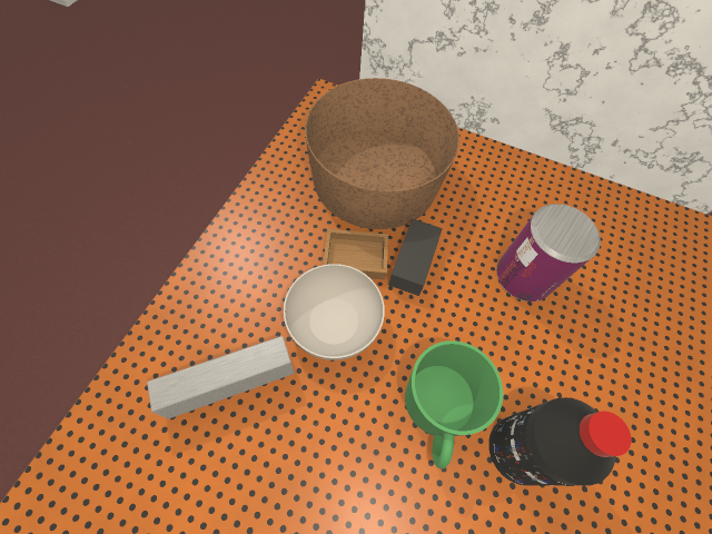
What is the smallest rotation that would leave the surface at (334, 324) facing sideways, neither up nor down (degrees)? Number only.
90
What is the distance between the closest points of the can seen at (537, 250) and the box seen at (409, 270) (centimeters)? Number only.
8
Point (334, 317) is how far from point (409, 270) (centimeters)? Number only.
11
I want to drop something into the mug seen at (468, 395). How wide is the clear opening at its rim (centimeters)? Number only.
8
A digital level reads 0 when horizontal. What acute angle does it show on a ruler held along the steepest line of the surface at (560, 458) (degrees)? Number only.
57
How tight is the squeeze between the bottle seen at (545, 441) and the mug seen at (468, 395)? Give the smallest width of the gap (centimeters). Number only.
2
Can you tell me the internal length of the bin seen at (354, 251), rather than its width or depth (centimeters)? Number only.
7
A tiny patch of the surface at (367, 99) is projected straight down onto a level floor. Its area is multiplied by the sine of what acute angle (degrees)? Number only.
4
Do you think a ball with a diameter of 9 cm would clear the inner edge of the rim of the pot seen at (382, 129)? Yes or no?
Yes
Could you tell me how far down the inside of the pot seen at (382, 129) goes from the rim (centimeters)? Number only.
9
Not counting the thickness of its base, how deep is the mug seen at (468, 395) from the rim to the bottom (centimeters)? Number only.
7
